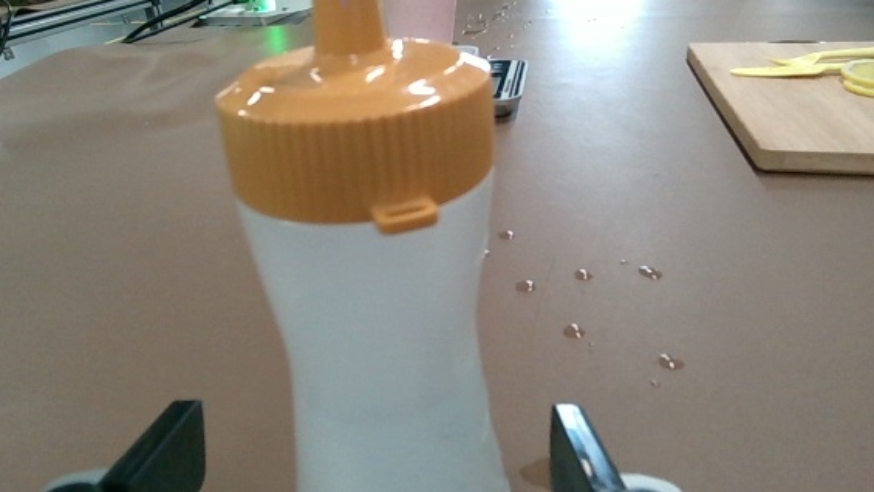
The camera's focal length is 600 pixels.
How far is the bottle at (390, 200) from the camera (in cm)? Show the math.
Physical size ≈ 4.7 cm
Opposite edges: (239, 213), (491, 193)
Apparent size = sqrt((491 - 239)^2 + (213 - 193)^2) = 253 px
Distance = focal length * physical size / apparent size = 600 * 4.7 / 253 = 11.1 cm
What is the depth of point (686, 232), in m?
0.355
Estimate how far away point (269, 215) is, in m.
0.104
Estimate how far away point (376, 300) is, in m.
0.107
